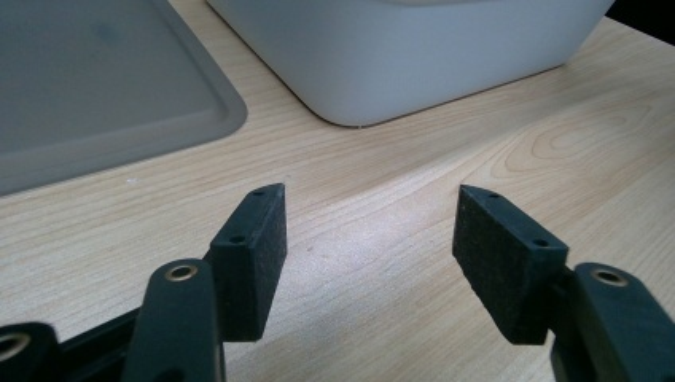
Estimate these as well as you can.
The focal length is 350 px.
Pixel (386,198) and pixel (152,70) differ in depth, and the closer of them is pixel (386,198).
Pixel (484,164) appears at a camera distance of 8.1 inches.
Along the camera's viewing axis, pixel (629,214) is 7.8 inches out.
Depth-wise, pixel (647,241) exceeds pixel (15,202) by 1.8 inches.
